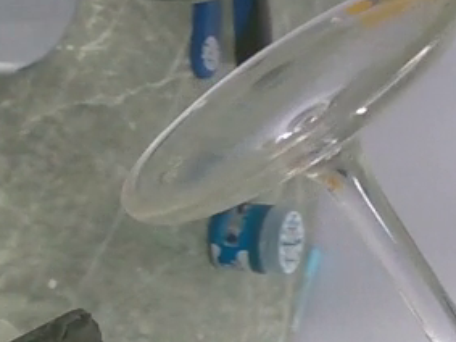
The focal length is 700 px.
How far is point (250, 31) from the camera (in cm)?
55.6
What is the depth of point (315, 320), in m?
0.944
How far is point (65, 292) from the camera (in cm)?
44.7
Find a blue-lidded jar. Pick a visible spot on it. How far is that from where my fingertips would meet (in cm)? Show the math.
Where the fingertips would meet: at (293, 317), depth ≈ 14.9 cm
Blue-lidded jar: at (255, 234), depth ≈ 62.1 cm
Ahead = object depth - fingertip depth = 62.1 - 14.9 = 47.2 cm
Right of the fingertips ≈ -5.3 cm
Down from the fingertips ≈ -1.8 cm
Total distance = √(ahead² + right² + down²) = √(47.2² + (-5.3)² + (-1.8)²) = 47.5 cm
